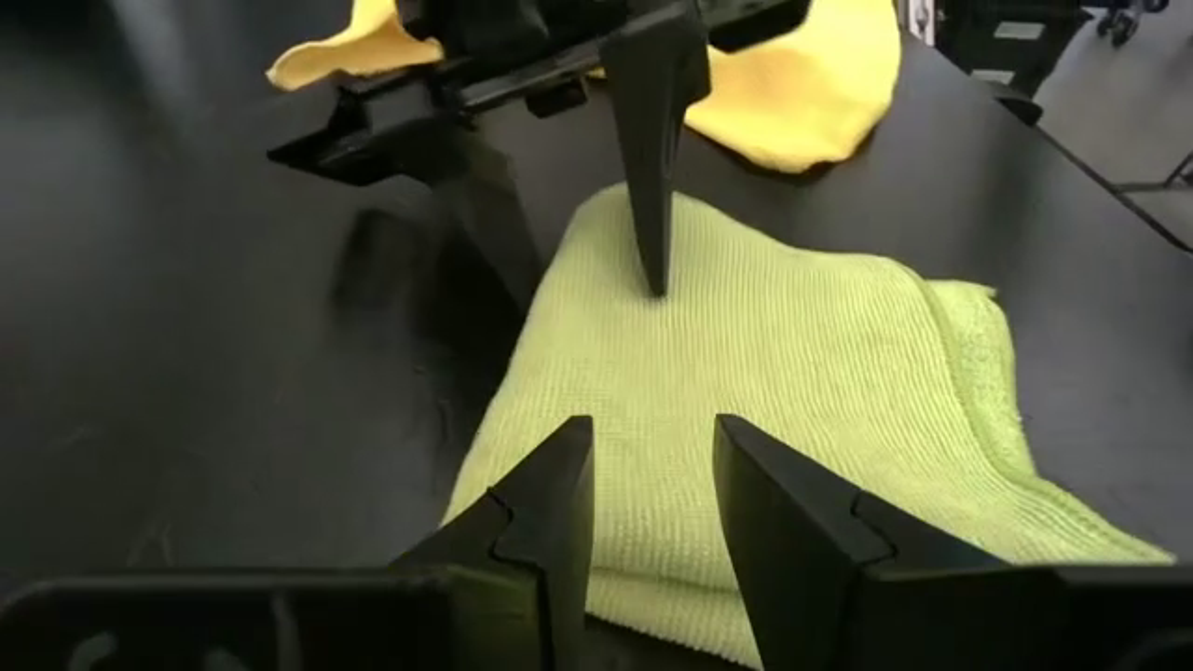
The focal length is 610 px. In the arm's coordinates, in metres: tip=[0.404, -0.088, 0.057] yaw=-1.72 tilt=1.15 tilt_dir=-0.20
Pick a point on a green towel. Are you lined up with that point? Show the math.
Green towel: at (796, 338)
Going straight down, the gripper lands at: (623, 565)
Error right in the picture: about 0.062 m
Error up in the picture: about 0.083 m
Picture right, in the arm's axes = (cos(yaw), sin(yaw)) = (cos(-1.72), sin(-1.72)) = (-0.149, -0.989)
Picture up, in the arm's axes = (-sin(yaw), cos(yaw)) = (0.989, -0.149)
Move = error right * picture right + error up * picture up = 0.062 * (-0.149, -0.989) + 0.083 * (0.989, -0.149) = (0.073, -0.074) m
Goal = tip + move = (0.404, -0.088) + (0.073, -0.074) = (0.477, -0.162) m
Length of the move = sqrt(0.073^2 + (-0.074)^2) = 0.104 m
Lined up (within 0.02 m)? 0.104 >= 0.02, so no
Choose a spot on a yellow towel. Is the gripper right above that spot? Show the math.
Yellow towel: at (796, 103)
Going straight down, the gripper lands at: (623, 565)
Error right in the picture: about 0.096 m
Error up in the picture: about 0.244 m
Picture right, in the arm's axes = (cos(yaw), sin(yaw)) = (cos(-1.72), sin(-1.72)) = (-0.149, -0.989)
Picture up, in the arm's axes = (-sin(yaw), cos(yaw)) = (0.989, -0.149)
Move = error right * picture right + error up * picture up = 0.096 * (-0.149, -0.989) + 0.244 * (0.989, -0.149) = (0.227, -0.131) m
Goal = tip + move = (0.404, -0.088) + (0.227, -0.131) = (0.631, -0.219) m
Length of the move = sqrt(0.227^2 + (-0.131)^2) = 0.262 m
Lined up (within 0.02 m)? 0.262 >= 0.02, so no
